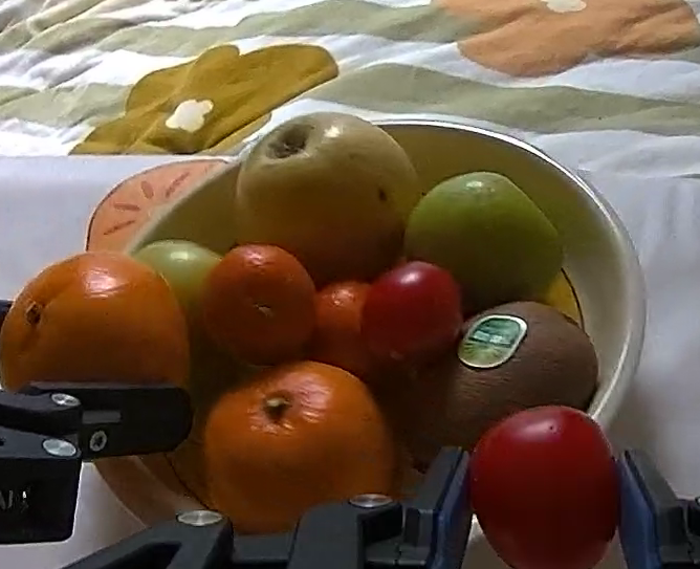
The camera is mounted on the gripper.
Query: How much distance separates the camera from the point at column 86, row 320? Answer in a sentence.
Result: The point at column 86, row 320 sits 20.5 cm from the camera.
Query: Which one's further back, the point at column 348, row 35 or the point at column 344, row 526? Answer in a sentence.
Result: Depth comparison of the point at column 348, row 35 and the point at column 344, row 526: the farther is the point at column 348, row 35.
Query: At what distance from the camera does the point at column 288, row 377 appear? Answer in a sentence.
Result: The camera depth at the point at column 288, row 377 is 22.8 cm.
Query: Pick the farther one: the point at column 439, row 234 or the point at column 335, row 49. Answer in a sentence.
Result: Of the pair the point at column 439, row 234 and the point at column 335, row 49, the one farther out is the point at column 335, row 49.
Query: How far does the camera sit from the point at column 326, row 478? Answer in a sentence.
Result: The estimated depth of the point at column 326, row 478 from the camera is 21.1 cm.
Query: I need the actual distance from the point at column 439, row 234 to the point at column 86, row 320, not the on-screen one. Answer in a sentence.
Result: Measured in 3D, the distance from the point at column 439, row 234 to the point at column 86, row 320 is 12.1 cm.
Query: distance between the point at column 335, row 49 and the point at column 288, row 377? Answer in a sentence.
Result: The actual distance between the point at column 335, row 49 and the point at column 288, row 377 is close to 64.5 cm.
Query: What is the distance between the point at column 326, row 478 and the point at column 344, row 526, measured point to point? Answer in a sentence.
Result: The real-world distance between the point at column 326, row 478 and the point at column 344, row 526 is approximately 11.9 cm.
